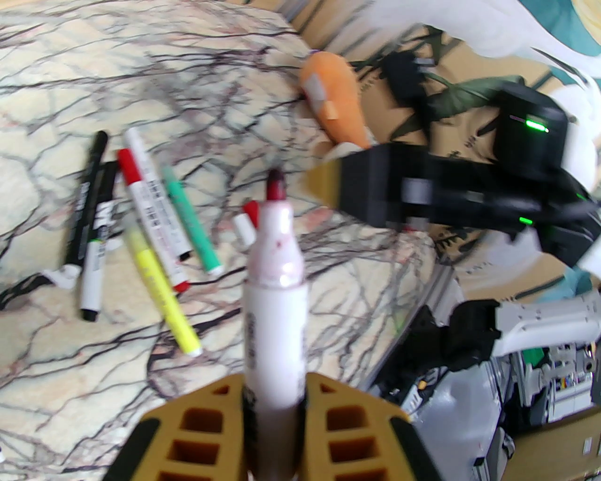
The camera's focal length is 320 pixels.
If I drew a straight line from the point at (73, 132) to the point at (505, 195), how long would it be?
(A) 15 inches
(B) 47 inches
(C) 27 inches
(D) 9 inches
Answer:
(A) 15 inches
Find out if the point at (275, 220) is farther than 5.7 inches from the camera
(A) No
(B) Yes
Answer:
(A) No
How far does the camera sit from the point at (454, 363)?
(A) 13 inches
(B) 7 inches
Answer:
(A) 13 inches
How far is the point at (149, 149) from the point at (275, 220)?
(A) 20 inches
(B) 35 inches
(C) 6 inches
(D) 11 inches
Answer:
(D) 11 inches
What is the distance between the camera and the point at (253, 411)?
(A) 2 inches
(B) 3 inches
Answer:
(B) 3 inches
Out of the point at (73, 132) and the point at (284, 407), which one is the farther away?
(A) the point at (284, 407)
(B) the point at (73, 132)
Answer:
(B) the point at (73, 132)
